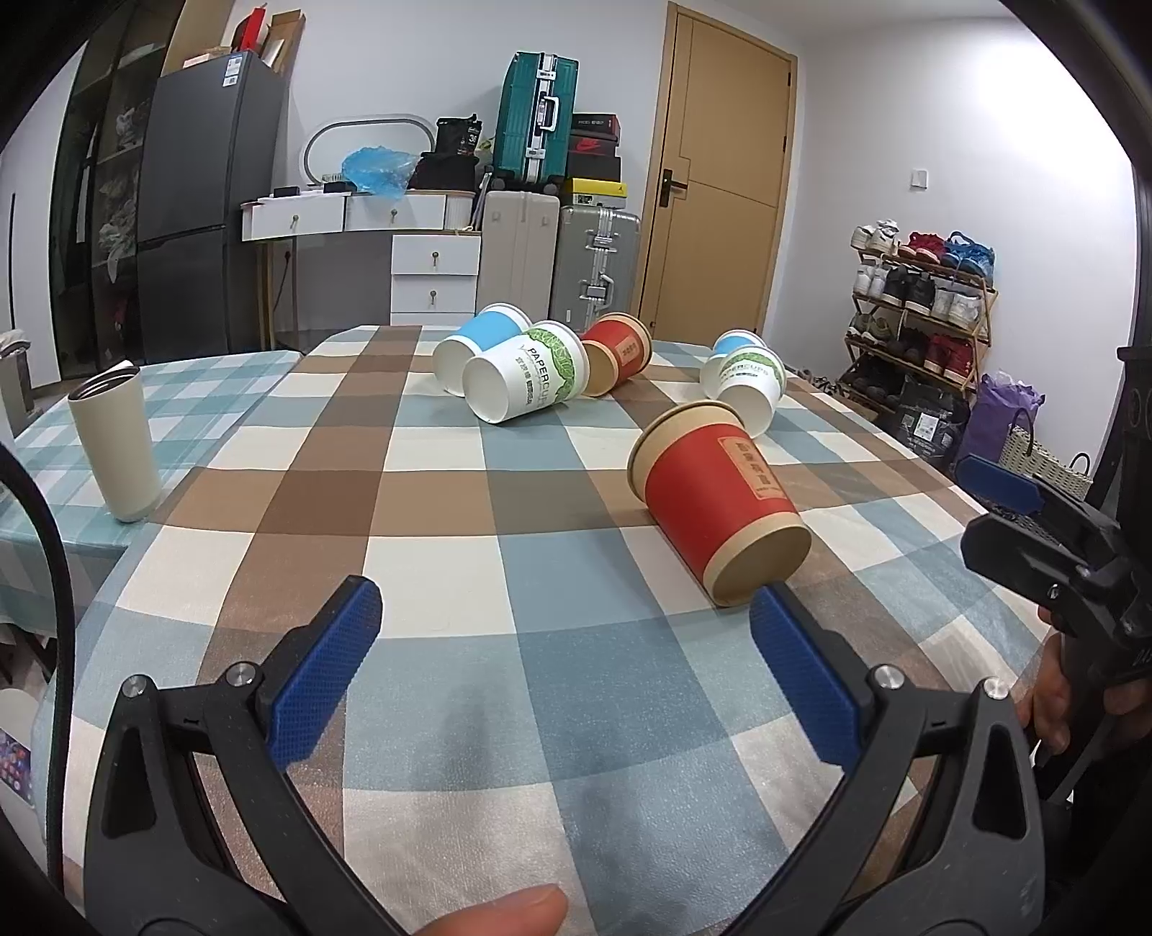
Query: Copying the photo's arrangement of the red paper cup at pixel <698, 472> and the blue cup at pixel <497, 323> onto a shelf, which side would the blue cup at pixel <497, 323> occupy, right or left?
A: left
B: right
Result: A
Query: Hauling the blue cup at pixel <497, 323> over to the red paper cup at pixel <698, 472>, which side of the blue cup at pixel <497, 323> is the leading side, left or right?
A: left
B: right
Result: B
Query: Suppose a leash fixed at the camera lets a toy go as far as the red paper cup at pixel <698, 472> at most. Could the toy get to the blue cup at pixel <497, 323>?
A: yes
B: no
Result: B
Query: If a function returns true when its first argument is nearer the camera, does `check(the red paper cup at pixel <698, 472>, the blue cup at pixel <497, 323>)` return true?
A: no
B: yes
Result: B
